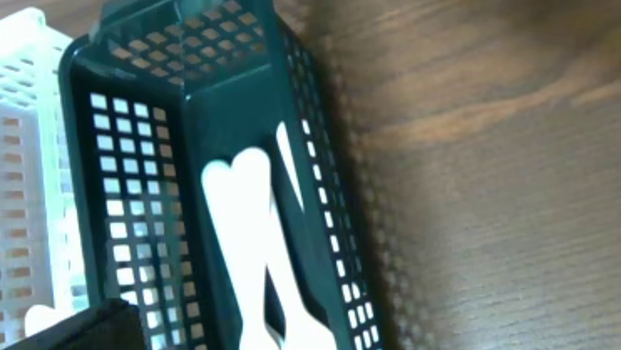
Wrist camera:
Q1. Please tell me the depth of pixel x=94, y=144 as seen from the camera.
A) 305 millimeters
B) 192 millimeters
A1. A) 305 millimeters

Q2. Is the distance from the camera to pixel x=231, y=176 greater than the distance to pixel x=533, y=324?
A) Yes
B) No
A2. A) Yes

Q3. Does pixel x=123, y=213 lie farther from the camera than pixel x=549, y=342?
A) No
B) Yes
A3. B) Yes

